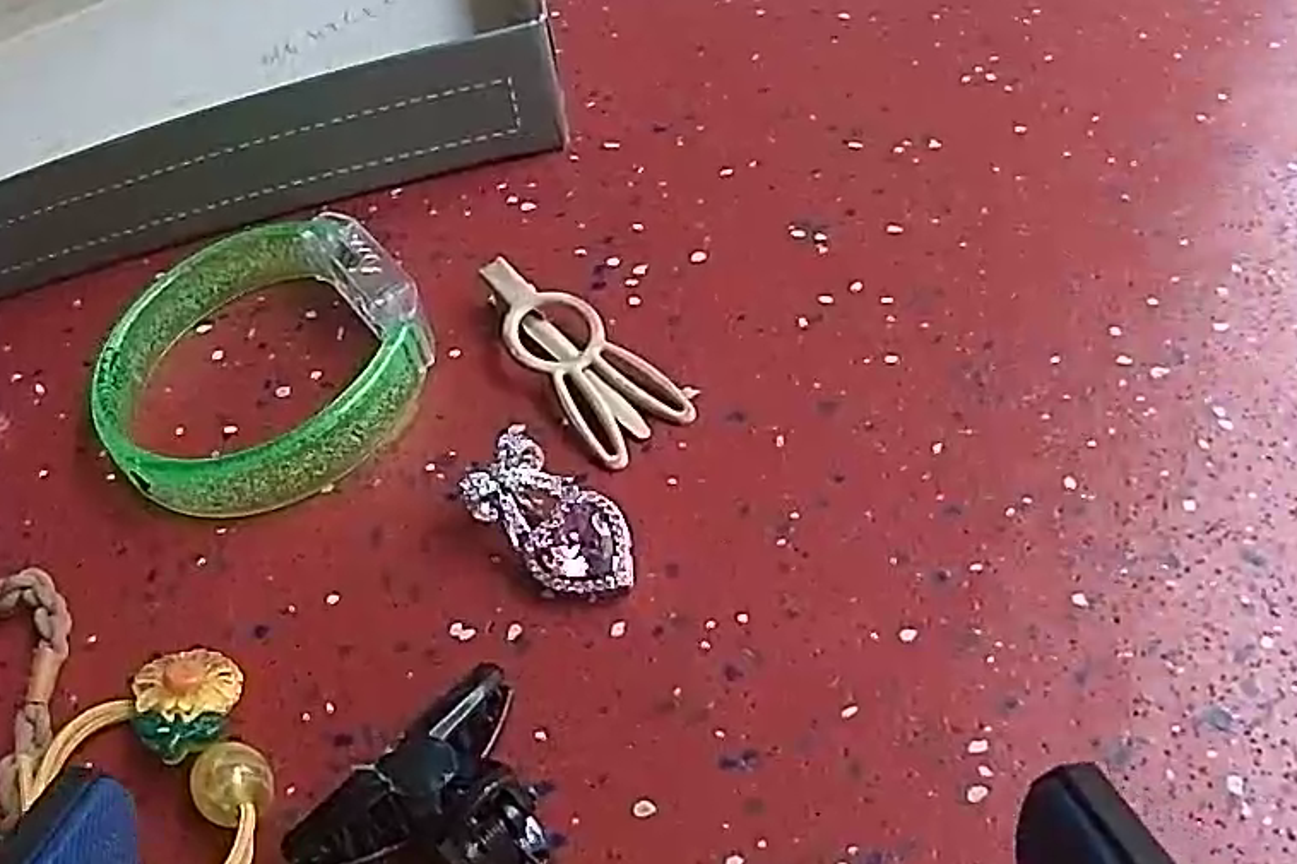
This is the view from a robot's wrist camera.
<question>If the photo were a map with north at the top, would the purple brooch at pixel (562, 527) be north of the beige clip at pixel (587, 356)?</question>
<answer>no</answer>
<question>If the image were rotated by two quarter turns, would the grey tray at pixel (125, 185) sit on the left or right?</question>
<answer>right</answer>
